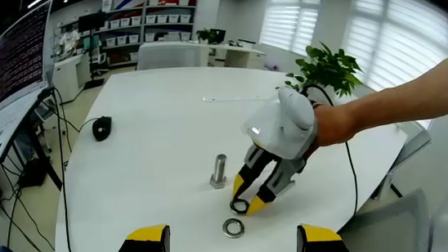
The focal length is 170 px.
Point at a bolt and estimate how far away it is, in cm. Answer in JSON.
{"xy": [218, 171], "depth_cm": 30.9}
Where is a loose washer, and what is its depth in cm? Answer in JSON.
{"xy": [234, 227], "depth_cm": 26.8}
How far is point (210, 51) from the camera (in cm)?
322.3
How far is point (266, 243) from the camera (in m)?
0.251
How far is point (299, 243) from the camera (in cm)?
8.8
